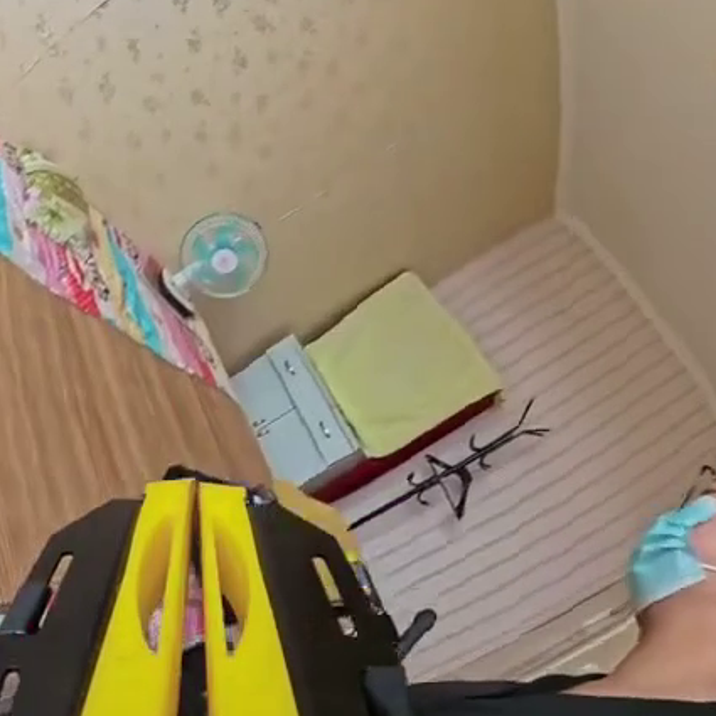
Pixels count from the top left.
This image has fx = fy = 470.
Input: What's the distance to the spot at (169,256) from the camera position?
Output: approximately 322.3 cm
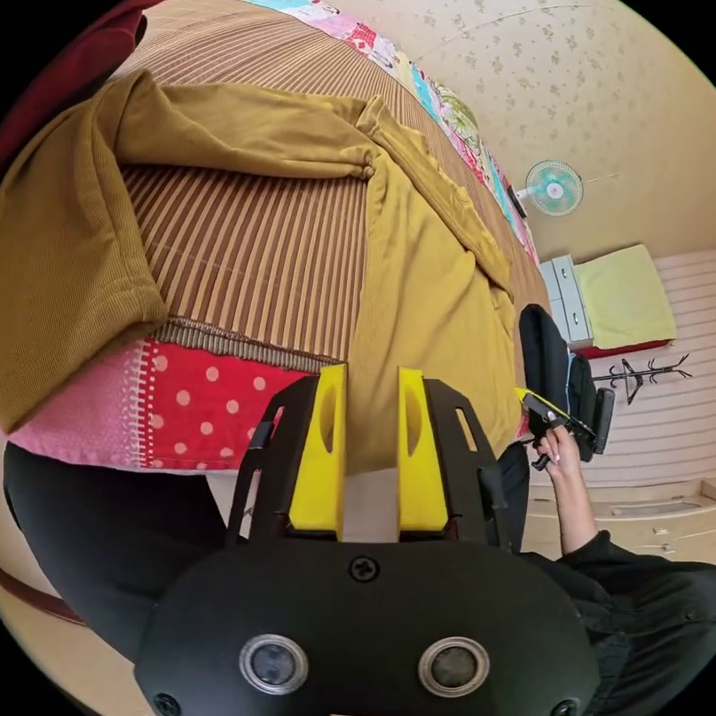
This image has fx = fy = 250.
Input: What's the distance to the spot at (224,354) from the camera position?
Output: approximately 20.9 cm
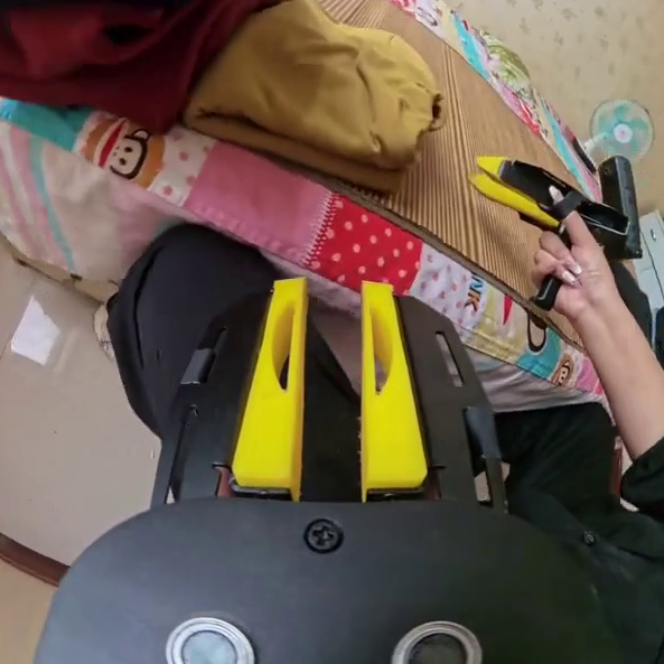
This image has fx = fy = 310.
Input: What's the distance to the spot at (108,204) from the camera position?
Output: approximately 34.4 cm
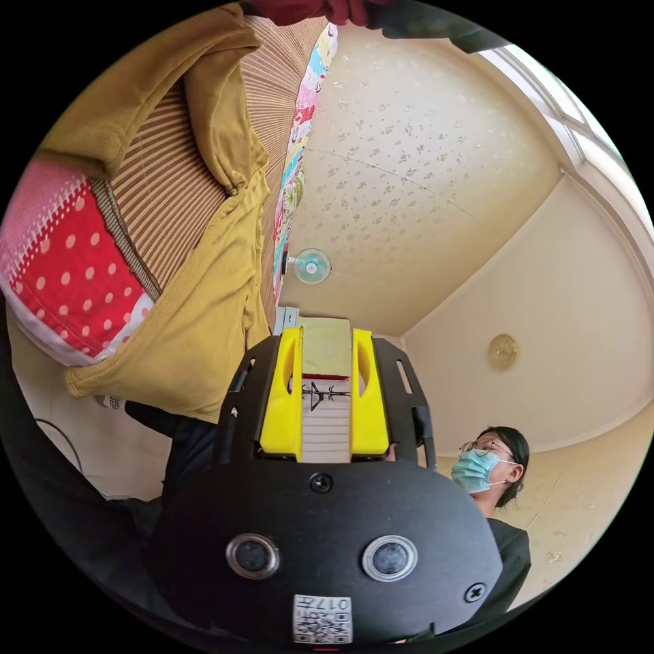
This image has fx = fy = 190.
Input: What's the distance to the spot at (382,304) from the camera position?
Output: approximately 430.2 cm
